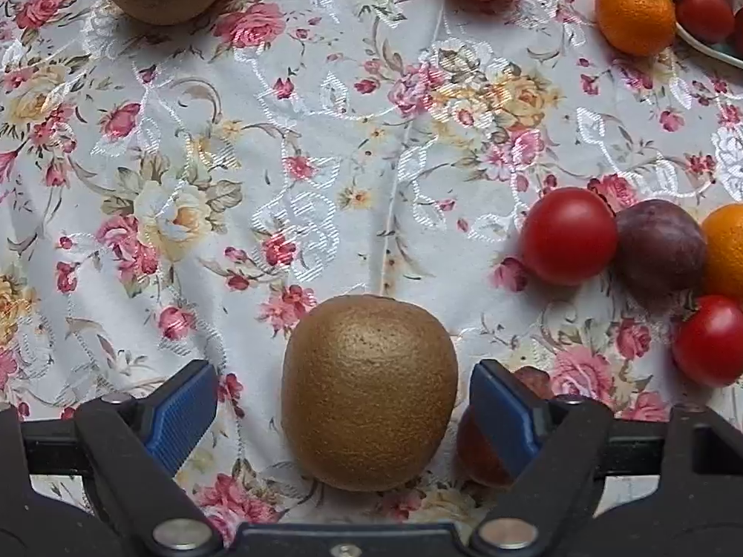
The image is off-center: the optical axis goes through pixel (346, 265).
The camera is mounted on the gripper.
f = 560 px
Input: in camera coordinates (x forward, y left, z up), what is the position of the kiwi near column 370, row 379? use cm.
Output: (14.1, -0.6, -3.6)
